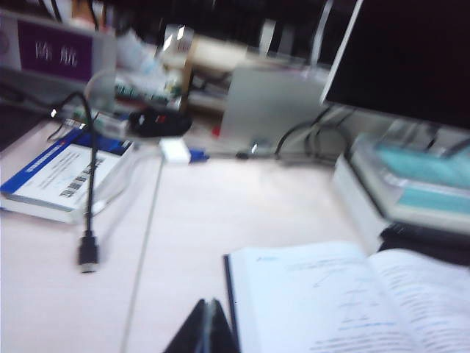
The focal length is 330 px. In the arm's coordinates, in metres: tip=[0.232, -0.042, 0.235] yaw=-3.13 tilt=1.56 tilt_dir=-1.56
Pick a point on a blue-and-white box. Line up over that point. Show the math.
Blue-and-white box: pixel (62, 176)
Spot straight below the gripper: below the picture
Error right in the picture ≈ -0.195 m
Error up in the picture ≈ 0.315 m
Picture right, in the arm's axes = (cos(yaw), sin(yaw)) = (cos(-3.13), sin(-3.13)) = (-1.000, -0.012)
Picture up, in the arm's axes = (-sin(yaw), cos(yaw)) = (0.012, -1.000)
Move = error right × picture right + error up × picture up = -0.195 × (-1.000, -0.012) + 0.315 × (0.012, -1.000) = (0.199, -0.313) m
Target = tip + move = (0.232, -0.042) + (0.199, -0.313) = (0.431, -0.355) m
Distance to move = √(0.199² + (-0.313)²) = 0.371 m
Lined up before the move (within 0.02 m)? 0.371 ≥ 0.02, so no
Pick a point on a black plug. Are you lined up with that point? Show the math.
Black plug: pixel (88, 258)
Spot straight below the gripper: below the picture
Error right in the picture ≈ -0.119 m
Error up in the picture ≈ 0.204 m
Picture right, in the arm's axes = (cos(yaw), sin(yaw)) = (cos(-3.13), sin(-3.13)) = (-1.000, -0.012)
Picture up, in the arm's axes = (-sin(yaw), cos(yaw)) = (0.012, -1.000)
Move = error right × picture right + error up × picture up = -0.119 × (-1.000, -0.012) + 0.204 × (0.012, -1.000) = (0.121, -0.203) m
Target = tip + move = (0.232, -0.042) + (0.121, -0.203) = (0.353, -0.245) m
Distance to move = √(0.121² + (-0.203)²) = 0.236 m
Lined up (within 0.02 m)? 0.236 ≥ 0.02, so no
